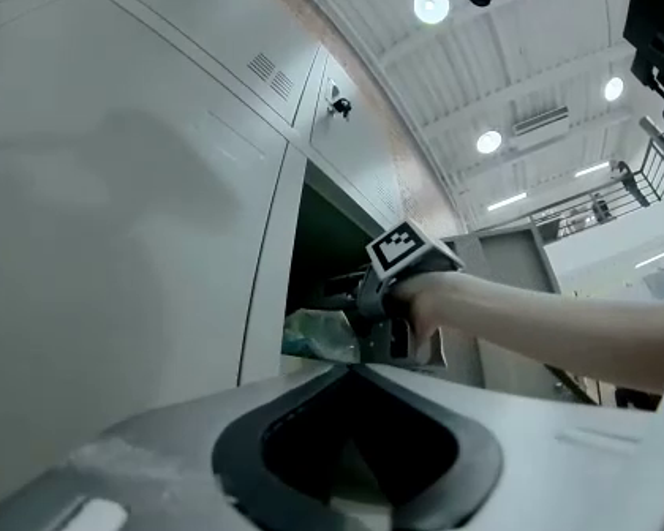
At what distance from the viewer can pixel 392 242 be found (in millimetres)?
265

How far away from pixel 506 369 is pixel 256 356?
318mm

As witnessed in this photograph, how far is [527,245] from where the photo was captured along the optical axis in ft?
1.096

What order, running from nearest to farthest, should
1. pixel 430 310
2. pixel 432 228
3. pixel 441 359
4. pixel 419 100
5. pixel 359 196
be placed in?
1. pixel 430 310
2. pixel 441 359
3. pixel 359 196
4. pixel 432 228
5. pixel 419 100

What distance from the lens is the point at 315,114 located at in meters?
0.304

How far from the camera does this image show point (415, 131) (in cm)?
372.9

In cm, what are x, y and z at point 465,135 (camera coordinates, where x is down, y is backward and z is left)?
(-250.5, -385.7, -262.0)

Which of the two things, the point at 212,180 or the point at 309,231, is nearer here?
the point at 212,180

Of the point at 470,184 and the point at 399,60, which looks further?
the point at 470,184

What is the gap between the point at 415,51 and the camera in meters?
2.720

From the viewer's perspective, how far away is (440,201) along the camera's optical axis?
347.4 centimetres

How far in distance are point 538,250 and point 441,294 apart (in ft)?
0.846

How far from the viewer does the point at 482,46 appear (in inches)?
96.73

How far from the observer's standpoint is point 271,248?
0.179 meters

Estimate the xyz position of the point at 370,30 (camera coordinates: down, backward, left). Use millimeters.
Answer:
(-3512, -2574, -575)

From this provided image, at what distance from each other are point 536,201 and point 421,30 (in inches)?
174.30

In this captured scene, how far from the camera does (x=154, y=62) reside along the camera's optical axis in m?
0.120

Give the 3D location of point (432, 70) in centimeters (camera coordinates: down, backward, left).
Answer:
(-314.2, -294.3, -163.8)

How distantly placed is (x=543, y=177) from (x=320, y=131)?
656.1cm

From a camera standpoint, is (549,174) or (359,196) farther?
(549,174)

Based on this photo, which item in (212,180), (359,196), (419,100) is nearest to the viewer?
(212,180)

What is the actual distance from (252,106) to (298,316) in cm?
26.0

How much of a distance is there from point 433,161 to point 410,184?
8.948 feet
